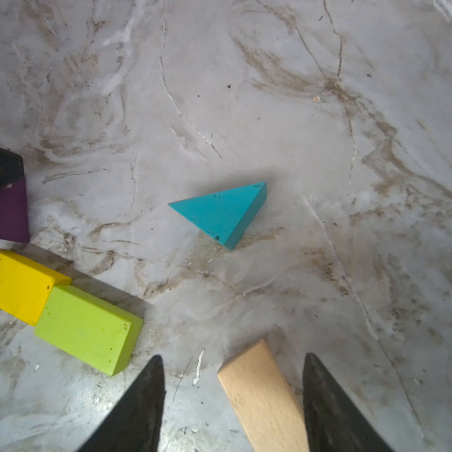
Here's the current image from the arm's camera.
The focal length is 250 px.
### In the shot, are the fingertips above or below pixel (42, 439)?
above

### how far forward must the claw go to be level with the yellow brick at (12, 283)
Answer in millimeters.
about 68 millimeters

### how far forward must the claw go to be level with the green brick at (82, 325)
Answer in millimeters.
about 48 millimeters

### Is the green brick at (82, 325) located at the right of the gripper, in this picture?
no

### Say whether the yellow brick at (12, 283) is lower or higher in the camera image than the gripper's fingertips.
higher

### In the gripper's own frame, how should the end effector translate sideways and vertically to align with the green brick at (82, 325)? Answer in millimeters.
92 millimeters to the left, 31 millimeters down

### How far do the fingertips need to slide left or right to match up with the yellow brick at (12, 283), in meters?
0.147 meters to the left

